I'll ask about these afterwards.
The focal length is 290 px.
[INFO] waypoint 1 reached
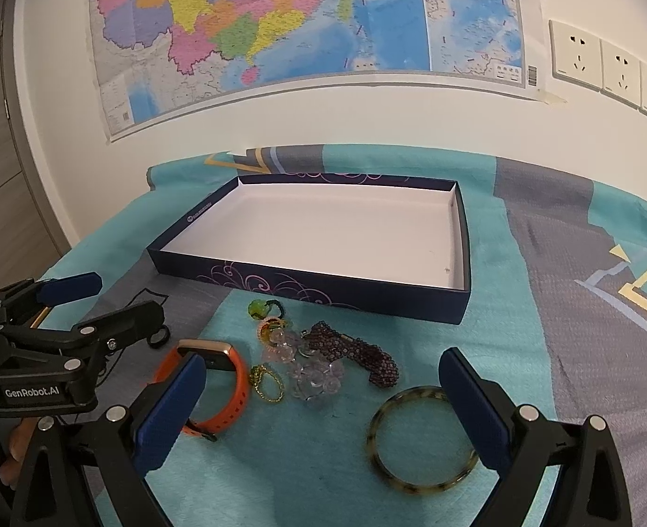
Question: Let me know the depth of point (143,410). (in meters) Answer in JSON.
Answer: {"value_m": 0.063}

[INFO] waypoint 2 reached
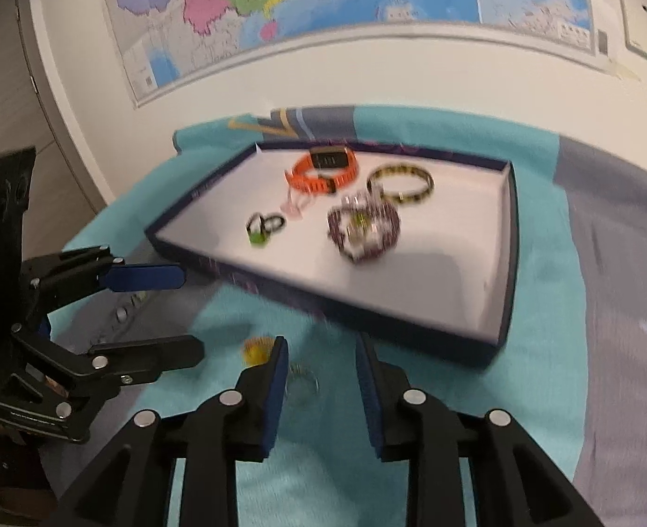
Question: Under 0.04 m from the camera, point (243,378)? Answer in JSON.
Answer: {"value": false}

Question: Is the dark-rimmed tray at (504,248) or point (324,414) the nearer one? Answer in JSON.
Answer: {"value": "point (324,414)"}

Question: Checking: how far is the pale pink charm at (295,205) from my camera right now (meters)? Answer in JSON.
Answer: {"value_m": 0.260}

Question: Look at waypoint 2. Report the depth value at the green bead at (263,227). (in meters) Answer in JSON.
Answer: {"value_m": 0.234}

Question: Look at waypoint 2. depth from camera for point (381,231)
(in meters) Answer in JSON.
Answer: {"value_m": 0.202}

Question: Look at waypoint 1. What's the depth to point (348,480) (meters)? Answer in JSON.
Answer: {"value_m": 0.112}

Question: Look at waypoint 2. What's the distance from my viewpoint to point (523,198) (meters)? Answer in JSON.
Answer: {"value_m": 0.210}

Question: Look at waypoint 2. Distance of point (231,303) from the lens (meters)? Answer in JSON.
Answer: {"value_m": 0.194}

